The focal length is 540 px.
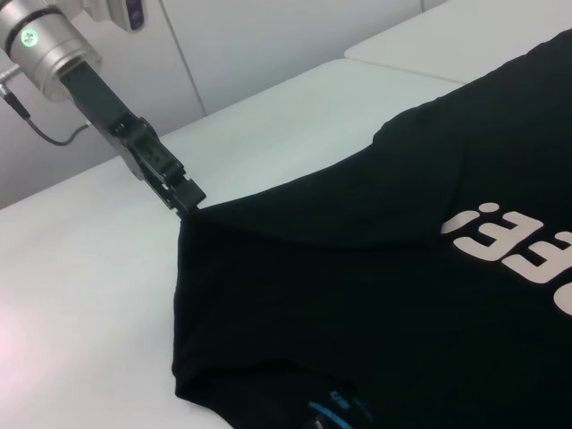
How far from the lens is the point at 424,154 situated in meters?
0.488

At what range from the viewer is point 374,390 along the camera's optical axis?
0.291 metres

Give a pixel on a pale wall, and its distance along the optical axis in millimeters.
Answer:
[267,46], 827 millimeters

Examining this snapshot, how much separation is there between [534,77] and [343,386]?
415 millimetres

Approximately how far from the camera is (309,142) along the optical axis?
0.590 metres

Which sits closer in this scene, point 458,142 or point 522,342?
point 522,342

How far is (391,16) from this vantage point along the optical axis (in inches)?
34.69

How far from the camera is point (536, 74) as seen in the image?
1.849 ft

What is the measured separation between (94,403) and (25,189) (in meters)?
0.508

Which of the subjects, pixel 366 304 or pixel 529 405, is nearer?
pixel 529 405

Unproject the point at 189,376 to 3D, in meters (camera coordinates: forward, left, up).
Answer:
(0.332, 0.062, -0.099)

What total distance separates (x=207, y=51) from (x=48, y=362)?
1.751ft

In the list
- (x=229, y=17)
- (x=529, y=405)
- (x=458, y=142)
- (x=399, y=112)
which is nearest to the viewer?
(x=529, y=405)

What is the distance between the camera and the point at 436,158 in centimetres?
47.5

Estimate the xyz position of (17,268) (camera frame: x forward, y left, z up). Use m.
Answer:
(0.536, 0.268, -0.052)

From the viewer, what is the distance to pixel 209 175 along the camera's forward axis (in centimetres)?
59.4

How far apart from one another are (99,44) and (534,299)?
2.141 ft

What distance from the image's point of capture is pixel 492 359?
287 millimetres
